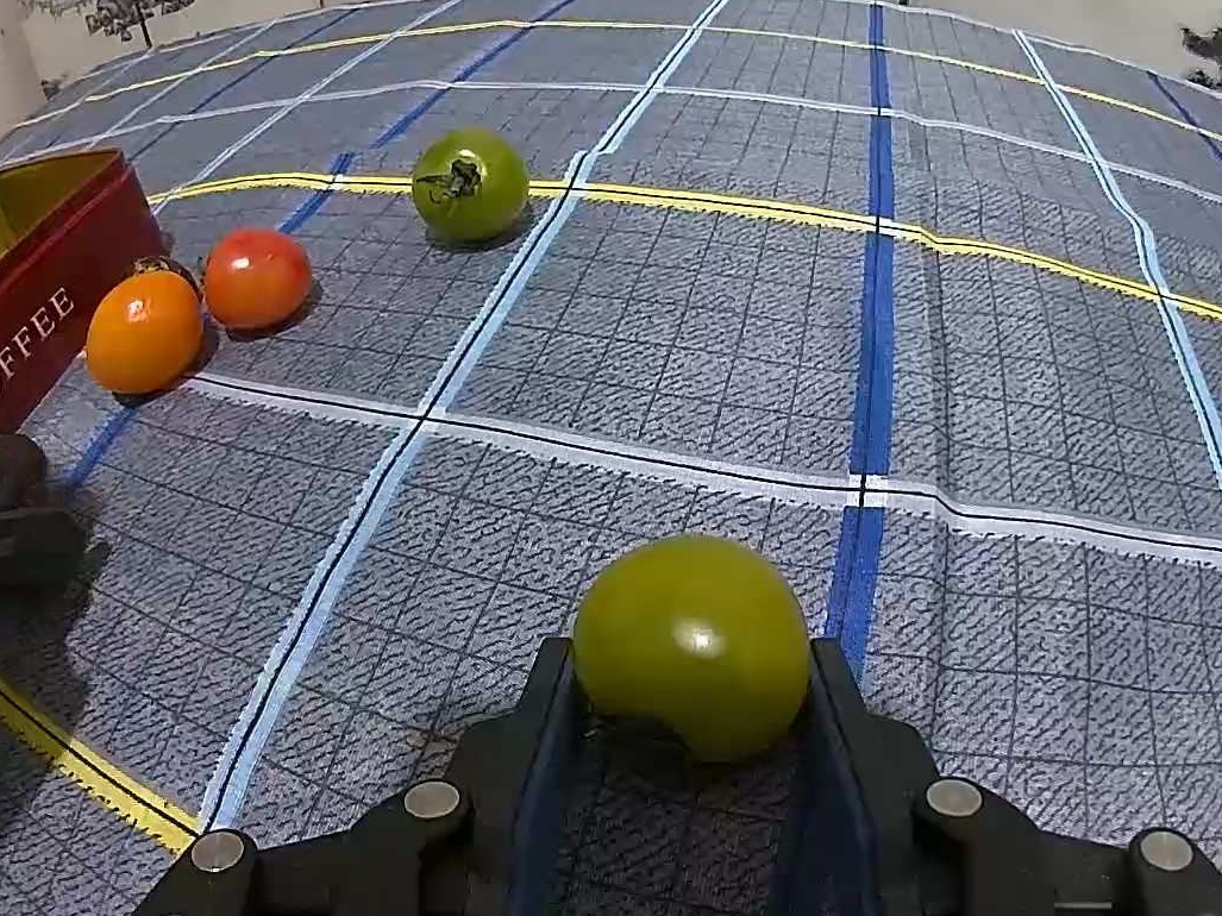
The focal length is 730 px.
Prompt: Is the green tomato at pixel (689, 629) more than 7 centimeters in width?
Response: no

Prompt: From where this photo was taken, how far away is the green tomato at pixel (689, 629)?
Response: around 10.0 centimeters

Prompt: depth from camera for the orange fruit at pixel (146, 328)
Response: around 16.3 centimeters

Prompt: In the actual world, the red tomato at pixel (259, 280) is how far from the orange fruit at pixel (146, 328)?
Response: around 3.7 centimeters

